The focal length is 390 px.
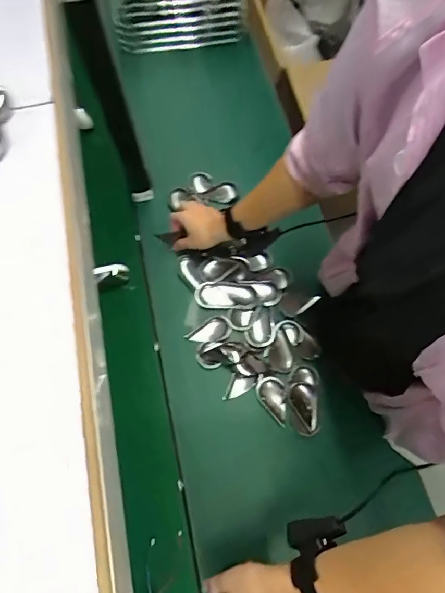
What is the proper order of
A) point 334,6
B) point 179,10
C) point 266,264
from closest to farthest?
point 266,264
point 179,10
point 334,6

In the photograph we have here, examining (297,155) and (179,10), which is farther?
(179,10)

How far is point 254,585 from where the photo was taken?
486mm

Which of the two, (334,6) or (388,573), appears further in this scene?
(334,6)

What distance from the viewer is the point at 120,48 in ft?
3.492

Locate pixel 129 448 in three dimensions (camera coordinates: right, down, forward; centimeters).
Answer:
(-19.1, 31.2, 80.3)

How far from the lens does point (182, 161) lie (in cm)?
138.0

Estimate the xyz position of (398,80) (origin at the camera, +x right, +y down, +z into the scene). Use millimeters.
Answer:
(131, -160, 289)

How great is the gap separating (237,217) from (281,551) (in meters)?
0.614

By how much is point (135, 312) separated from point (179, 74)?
77.2cm

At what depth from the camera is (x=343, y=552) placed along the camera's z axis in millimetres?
437

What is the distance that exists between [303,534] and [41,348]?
39.5 cm

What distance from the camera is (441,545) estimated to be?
37.0cm

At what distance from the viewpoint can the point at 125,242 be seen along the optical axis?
2.829 feet

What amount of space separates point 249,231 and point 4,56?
60.5 cm

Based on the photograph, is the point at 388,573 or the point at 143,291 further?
the point at 143,291

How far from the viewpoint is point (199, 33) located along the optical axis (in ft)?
3.621

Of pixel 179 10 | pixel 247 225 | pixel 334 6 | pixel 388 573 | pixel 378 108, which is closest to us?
pixel 378 108

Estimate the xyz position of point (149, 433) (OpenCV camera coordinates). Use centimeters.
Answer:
(-15.3, 29.0, 82.5)

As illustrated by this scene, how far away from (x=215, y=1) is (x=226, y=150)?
17.89 inches

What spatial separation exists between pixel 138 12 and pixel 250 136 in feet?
1.713

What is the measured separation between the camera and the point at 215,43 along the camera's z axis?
3.680 feet

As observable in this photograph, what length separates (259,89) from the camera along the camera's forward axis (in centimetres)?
132.2
